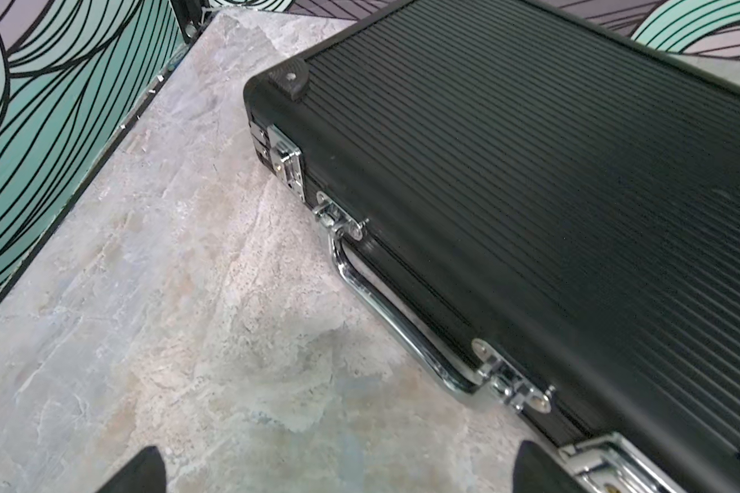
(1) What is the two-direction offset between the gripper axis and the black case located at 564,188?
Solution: Right by 10.5 centimetres, up by 2.9 centimetres
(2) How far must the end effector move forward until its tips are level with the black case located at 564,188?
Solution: 10.5 centimetres
